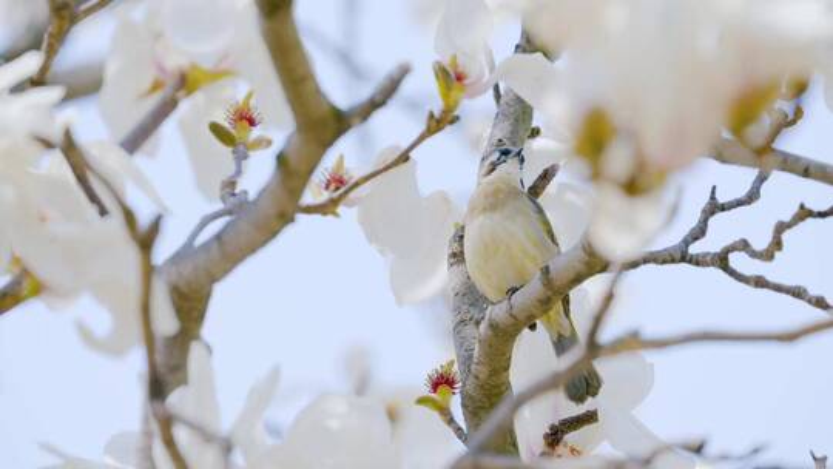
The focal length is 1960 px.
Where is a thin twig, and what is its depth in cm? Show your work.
Pixel: (380, 170)
Edges: (298, 212), (454, 116)
Apparent size = √((454 - 298)² + (212 - 116)²) = 183 px
True size ≈ 11.0 cm
Distance = focal length × true size / apparent size = 1960 × 11.0 / 183 = 117.8 cm
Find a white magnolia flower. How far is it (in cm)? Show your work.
Pixel: (408, 230)
Edges: (386, 150), (428, 298)
Apparent size = √((428 - 386)² + (298 - 150)²) = 154 px
True size ≈ 10.9 cm
Distance = focal length × true size / apparent size = 1960 × 10.9 / 154 = 138.7 cm
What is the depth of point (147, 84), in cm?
114.3
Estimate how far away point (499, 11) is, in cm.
122.8
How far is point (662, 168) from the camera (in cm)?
87.2
